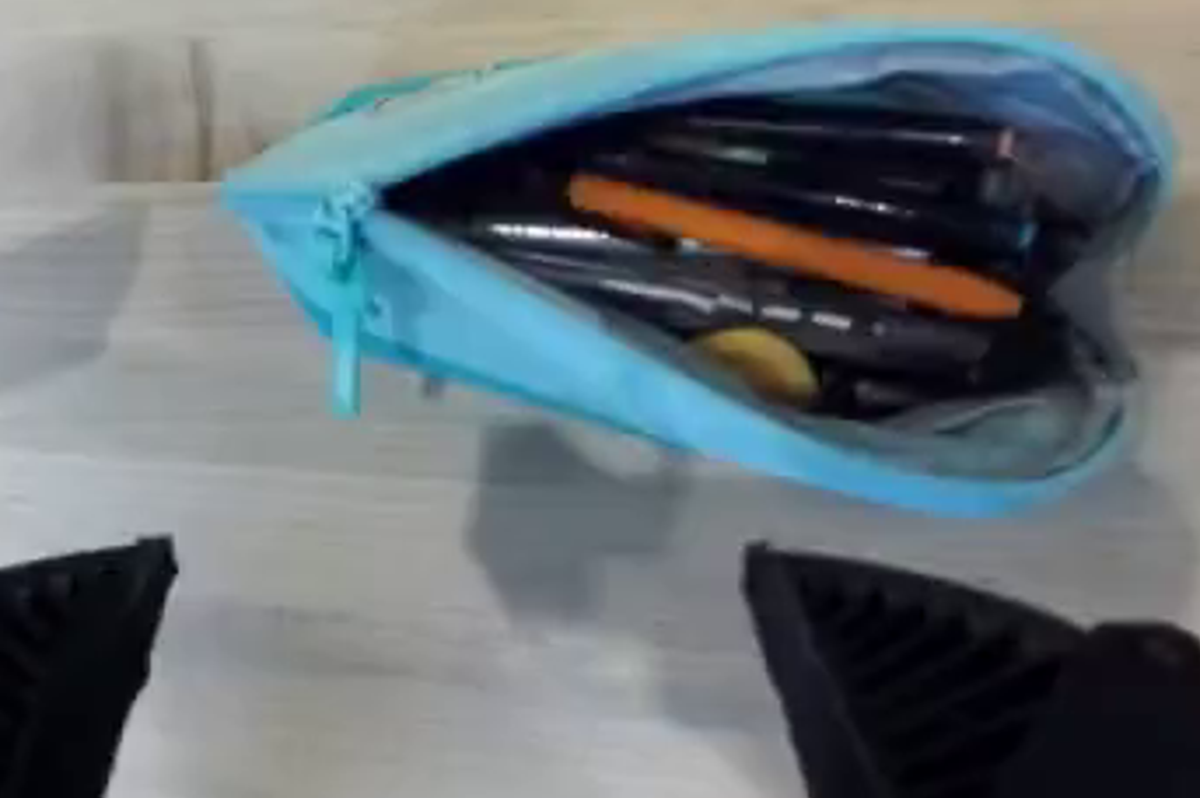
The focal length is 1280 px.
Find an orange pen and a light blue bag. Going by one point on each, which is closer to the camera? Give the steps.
Orange pen: at (767, 243), depth: about 32.0 cm
Light blue bag: at (1009, 456), depth: about 27.5 cm
Compare the depths: 27.5 < 32.0
Closer: light blue bag
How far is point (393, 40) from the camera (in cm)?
38.8
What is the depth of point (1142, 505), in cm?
33.5
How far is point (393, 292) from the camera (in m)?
0.34
